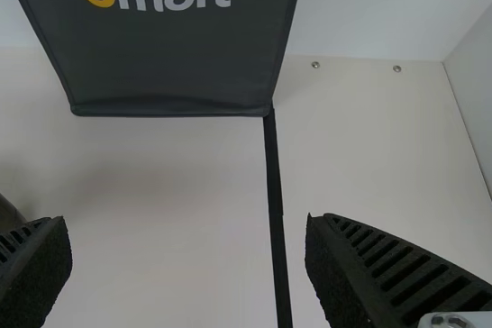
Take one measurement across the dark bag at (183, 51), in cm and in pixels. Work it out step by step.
Real size ≈ 28.8 cm
Endpoints: (46, 51), (283, 51)
Size in the image = 283 − 46 = 237 px
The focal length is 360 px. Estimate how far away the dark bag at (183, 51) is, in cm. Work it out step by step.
Distance = focal length × real size ÷ size in the image = 360 × 28.8 ÷ 237 = 43.7 cm
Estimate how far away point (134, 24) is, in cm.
38.0
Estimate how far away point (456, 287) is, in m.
0.076
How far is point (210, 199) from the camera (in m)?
0.477
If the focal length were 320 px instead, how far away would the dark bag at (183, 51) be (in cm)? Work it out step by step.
Distance = focal length × real size ÷ size in the image = 320 × 28.8 ÷ 237 = 38.9 cm
